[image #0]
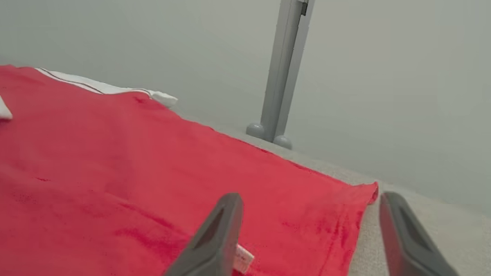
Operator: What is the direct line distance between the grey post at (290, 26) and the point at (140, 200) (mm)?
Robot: Roughly 476 mm.
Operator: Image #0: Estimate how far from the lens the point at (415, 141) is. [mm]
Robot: Roughly 563 mm.
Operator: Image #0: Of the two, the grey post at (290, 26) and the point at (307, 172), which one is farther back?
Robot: The grey post at (290, 26).
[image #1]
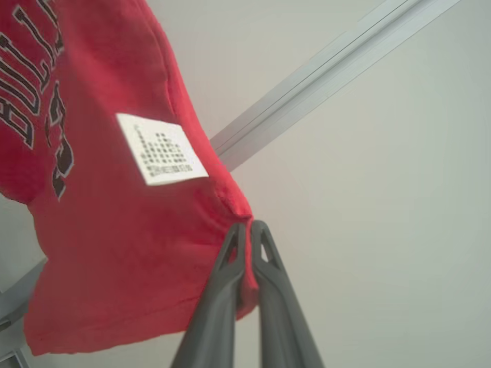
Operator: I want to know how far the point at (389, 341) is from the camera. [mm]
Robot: Roughly 286 mm.
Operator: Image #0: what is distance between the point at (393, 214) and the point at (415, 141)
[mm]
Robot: Roughly 542 mm.
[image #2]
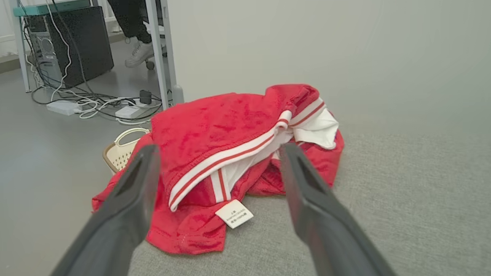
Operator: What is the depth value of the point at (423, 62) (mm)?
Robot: Roughly 720 mm.
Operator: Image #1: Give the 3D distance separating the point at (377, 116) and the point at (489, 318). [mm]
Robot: Roughly 267 mm.
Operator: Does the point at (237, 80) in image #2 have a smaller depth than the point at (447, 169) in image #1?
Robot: Nope.
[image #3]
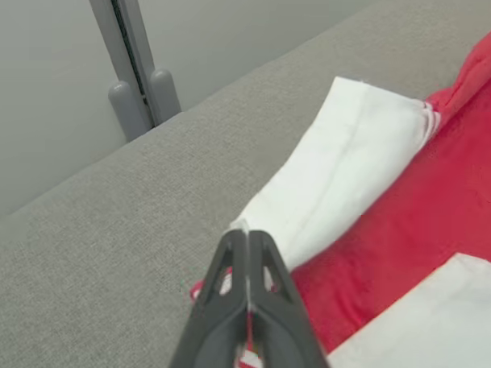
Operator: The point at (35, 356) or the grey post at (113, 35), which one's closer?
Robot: The point at (35, 356).
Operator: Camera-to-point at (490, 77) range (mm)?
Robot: Roughly 317 mm.
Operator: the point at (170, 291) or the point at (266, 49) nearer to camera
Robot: The point at (170, 291).
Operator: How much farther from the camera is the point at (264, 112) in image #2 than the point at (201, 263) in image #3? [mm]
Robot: 67 mm.
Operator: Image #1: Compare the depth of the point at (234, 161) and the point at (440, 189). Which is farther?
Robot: The point at (234, 161).
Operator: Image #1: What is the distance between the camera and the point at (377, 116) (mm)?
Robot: Roughly 331 mm.
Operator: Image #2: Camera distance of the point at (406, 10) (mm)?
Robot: Roughly 690 mm.
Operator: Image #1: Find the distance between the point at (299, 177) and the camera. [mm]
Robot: Roughly 343 mm.
